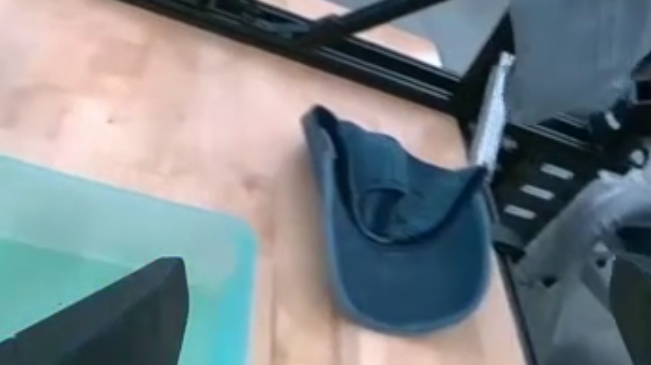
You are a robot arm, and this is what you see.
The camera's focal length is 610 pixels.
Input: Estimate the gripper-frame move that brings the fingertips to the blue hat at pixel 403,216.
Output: Right by 5.0 centimetres / down by 17.4 centimetres / forward by 40.9 centimetres
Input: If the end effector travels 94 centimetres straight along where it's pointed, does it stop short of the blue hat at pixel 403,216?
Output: No
